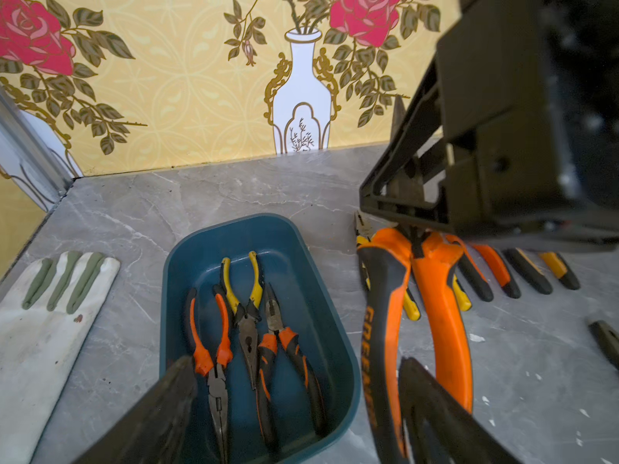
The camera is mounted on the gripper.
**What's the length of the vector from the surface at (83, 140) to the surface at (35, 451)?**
Approx. 48.9 centimeters.

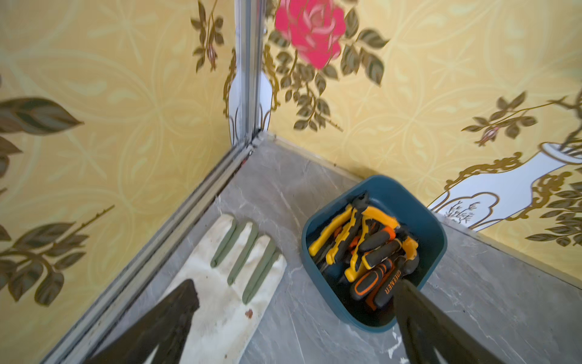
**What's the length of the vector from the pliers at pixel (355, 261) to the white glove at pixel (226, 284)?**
Approx. 18.7 centimeters.

